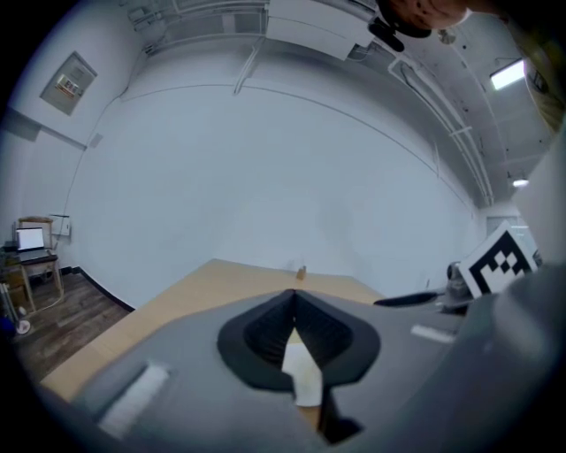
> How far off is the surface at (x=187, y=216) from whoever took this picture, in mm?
695
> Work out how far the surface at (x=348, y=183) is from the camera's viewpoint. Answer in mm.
869
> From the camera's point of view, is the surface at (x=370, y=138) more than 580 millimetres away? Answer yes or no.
yes
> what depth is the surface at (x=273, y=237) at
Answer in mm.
786
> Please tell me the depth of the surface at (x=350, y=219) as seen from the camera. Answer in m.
0.871
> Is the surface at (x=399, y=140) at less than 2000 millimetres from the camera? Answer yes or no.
yes
